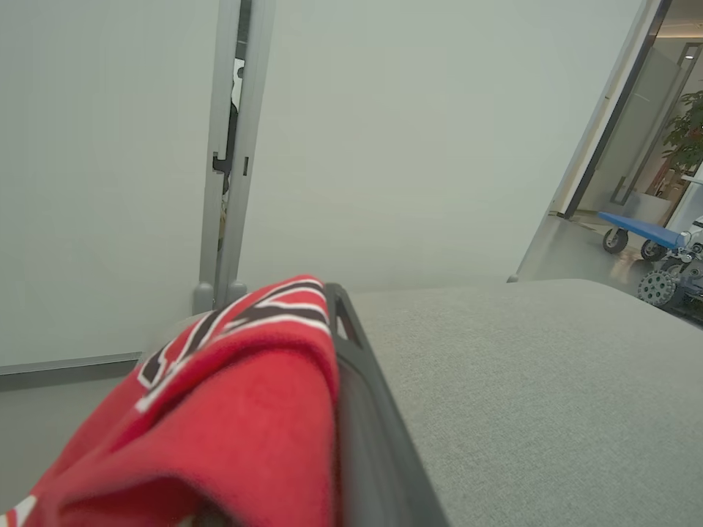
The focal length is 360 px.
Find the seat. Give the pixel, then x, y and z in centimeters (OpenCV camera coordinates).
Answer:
[569, 380], at (25.2, 13.7, 44.4)

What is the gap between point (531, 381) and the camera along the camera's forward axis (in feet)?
1.39

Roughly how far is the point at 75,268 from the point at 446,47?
76.4 centimetres

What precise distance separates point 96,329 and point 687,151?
13.364ft

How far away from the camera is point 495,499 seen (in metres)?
0.27

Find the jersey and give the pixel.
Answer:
(248, 409)

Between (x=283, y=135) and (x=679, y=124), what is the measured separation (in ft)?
12.31

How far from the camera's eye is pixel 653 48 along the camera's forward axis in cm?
282.9

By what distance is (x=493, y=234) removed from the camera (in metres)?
1.01

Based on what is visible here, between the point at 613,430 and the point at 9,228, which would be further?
the point at 9,228

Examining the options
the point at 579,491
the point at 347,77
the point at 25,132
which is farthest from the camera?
the point at 347,77

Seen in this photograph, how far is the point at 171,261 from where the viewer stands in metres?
0.61

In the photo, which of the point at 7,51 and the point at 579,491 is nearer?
the point at 579,491

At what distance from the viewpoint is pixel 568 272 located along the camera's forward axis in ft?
6.59

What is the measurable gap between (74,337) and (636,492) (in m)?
0.78

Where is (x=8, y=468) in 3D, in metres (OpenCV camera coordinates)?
(-0.496, 0.301, 0.443)

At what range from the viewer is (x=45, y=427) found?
0.51m

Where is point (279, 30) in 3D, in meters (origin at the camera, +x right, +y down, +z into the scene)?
(-0.108, -0.356, 0.527)

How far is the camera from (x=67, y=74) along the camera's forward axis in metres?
0.42
